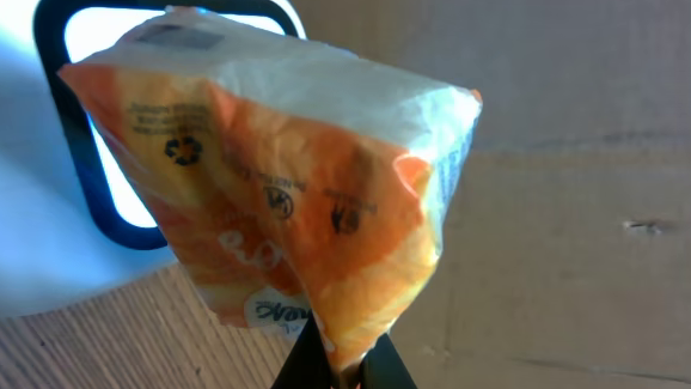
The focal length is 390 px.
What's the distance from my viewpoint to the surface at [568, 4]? It's roughly 6.2in from the lens.
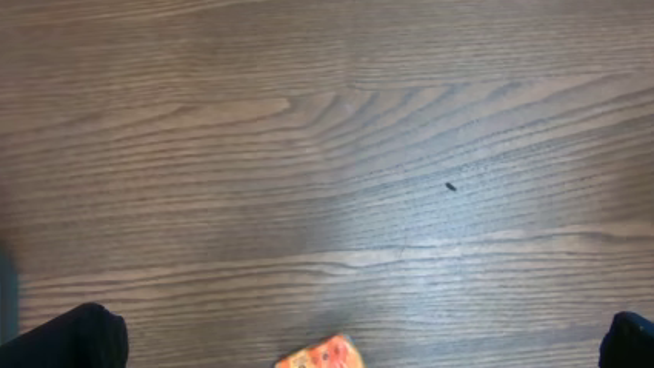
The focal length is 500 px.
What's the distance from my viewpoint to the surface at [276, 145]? It's roughly 15.3in from the lens.
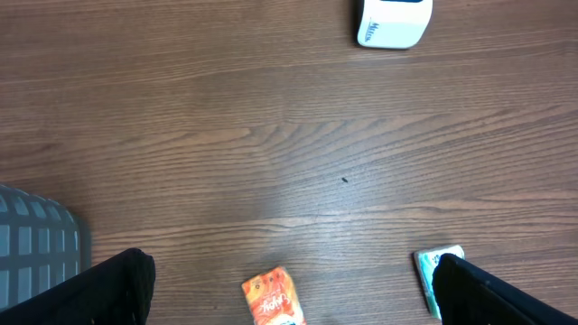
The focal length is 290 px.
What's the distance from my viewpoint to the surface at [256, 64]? It's roughly 16.5in from the lens.
